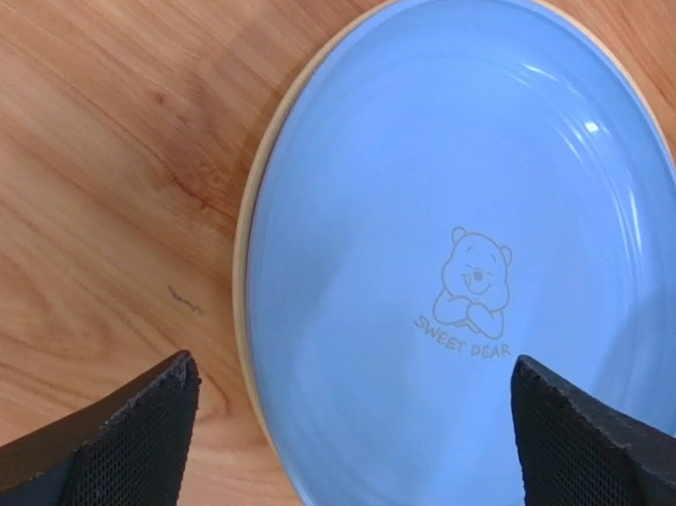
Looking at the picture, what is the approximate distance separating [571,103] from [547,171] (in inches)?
1.03

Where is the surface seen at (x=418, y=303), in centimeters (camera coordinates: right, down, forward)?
(2.8, 1.7, 21.9)

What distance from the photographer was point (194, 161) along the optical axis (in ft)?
0.649

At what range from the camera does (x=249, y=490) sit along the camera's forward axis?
0.203m

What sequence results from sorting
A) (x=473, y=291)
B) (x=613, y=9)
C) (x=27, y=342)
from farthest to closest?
(x=613, y=9) > (x=473, y=291) > (x=27, y=342)

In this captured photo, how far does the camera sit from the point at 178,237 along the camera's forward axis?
0.639 ft

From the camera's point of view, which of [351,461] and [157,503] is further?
[351,461]

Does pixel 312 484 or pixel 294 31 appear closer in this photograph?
pixel 312 484

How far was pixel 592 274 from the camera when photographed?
0.254 m

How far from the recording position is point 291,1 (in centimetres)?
21.4

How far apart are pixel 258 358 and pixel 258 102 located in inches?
3.28

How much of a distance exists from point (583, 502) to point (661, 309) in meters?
0.187

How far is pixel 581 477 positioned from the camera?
0.323 feet

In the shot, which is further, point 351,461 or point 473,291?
point 473,291

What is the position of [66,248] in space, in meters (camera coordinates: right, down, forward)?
(-0.076, -0.001, 0.180)

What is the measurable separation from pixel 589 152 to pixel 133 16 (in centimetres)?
17.0

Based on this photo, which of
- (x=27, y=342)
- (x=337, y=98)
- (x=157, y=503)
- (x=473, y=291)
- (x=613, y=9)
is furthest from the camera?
(x=613, y=9)

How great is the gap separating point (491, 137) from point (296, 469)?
5.30 inches

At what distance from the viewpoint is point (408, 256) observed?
0.217 m

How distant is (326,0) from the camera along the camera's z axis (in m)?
0.220

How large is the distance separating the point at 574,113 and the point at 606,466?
181mm

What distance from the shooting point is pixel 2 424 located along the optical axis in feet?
0.562

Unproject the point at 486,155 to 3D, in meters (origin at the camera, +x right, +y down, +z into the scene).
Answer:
(0.054, -0.035, 0.231)
